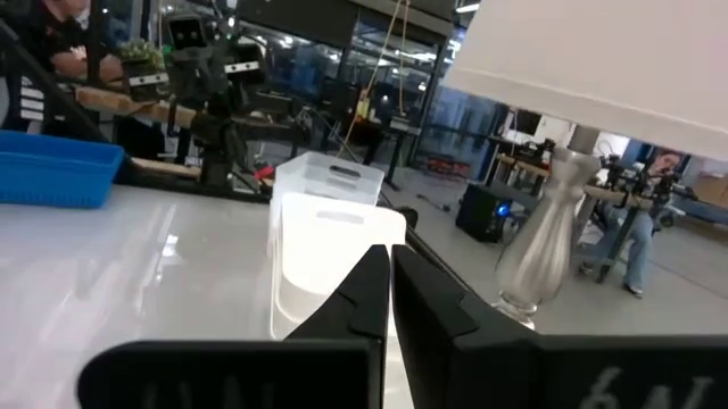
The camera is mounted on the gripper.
Prompt: Tell me the distance between the camera and the blue baskets near (x=58, y=170). I need it in cm. A rough figure will do. Number only.
Response: 47

Prompt: What's the depth of the spot at (x=265, y=182) in this frame in cm? A rough figure will do. Number only.
Response: 76

Prompt: Determine whether the spot at (x=582, y=282) is located at a distance greater than 200 cm from the camera. (yes/no)
Response: yes

Prompt: How far away from the viewer does the spot at (x=32, y=314) sit in cm? A rough figure will do. Number only.
Response: 31

